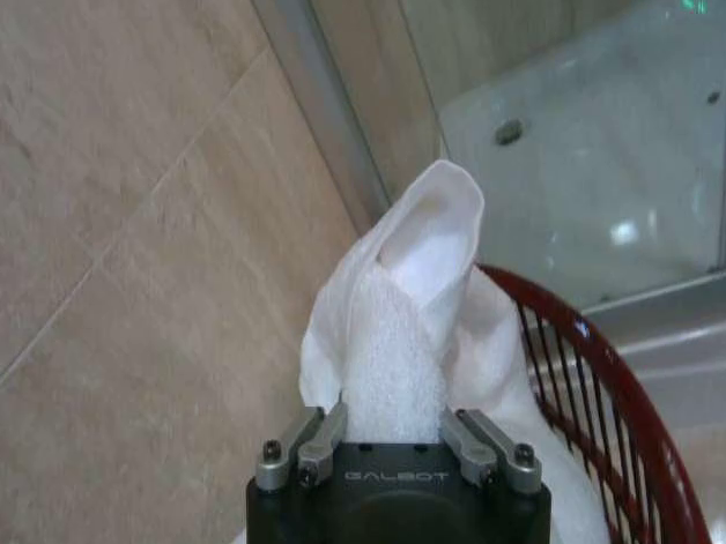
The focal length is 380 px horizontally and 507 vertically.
### Quick check: how far is the spot at (177, 516) from the spot at (476, 464) (cm)? Just the number.
15.6

### What distance separates the white towel at (401, 330) from the camera (cm)? Just the number.
18.1

### The spot at (271, 289) is how far from the camera (cm)? Just the number.
28.8

